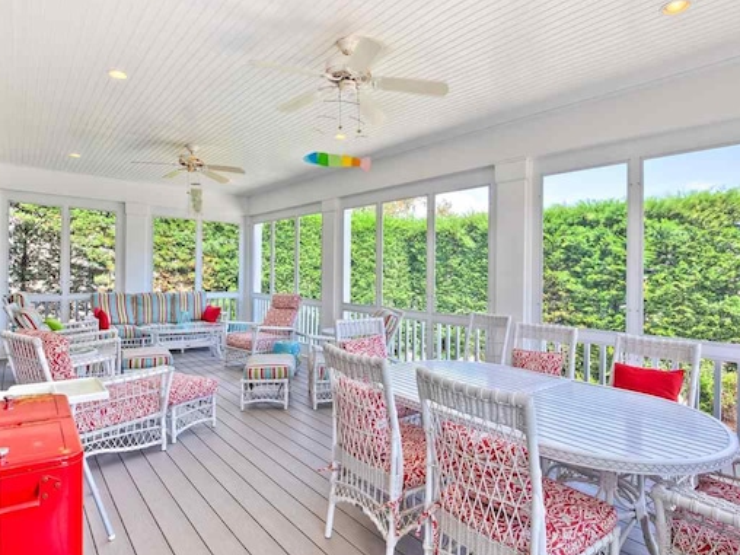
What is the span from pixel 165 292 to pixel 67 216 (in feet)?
6.45

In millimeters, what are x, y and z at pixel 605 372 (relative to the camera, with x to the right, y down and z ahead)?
(2056, 825, 3917)

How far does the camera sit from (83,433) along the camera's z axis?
10.4 feet

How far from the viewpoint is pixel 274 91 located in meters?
3.91

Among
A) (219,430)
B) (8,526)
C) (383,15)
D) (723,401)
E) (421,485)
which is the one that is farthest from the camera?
(219,430)

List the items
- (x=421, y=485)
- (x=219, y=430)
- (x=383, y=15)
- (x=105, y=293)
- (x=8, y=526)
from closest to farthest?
(x=8, y=526) → (x=421, y=485) → (x=383, y=15) → (x=219, y=430) → (x=105, y=293)

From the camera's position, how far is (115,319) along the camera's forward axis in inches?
294

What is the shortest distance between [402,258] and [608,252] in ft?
8.73

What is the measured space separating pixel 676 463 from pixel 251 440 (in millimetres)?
3156

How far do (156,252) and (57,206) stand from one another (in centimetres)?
168

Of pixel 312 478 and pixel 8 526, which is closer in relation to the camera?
pixel 8 526

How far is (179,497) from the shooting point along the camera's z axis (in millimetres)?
2923

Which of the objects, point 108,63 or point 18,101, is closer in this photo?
point 108,63

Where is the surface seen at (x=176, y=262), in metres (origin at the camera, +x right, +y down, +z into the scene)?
(-3.69, -0.28, 8.82)

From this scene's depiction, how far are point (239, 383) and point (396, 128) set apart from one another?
3.64 metres

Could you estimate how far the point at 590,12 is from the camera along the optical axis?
2631 millimetres

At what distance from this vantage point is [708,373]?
3.37 metres

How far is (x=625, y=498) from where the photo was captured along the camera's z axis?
2.71m

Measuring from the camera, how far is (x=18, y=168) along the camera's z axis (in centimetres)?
716

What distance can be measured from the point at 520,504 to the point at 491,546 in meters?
0.23

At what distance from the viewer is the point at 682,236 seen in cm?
347

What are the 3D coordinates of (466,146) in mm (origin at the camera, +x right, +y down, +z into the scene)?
(1073, -1449, 4967)
